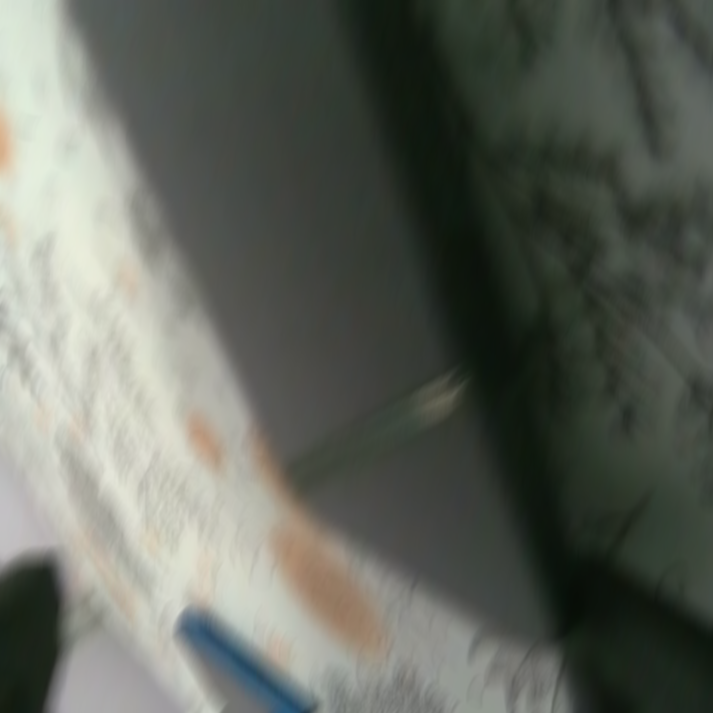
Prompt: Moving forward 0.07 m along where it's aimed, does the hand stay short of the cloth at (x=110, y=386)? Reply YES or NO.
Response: YES

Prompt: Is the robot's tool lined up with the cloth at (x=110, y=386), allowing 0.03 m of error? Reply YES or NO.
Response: NO

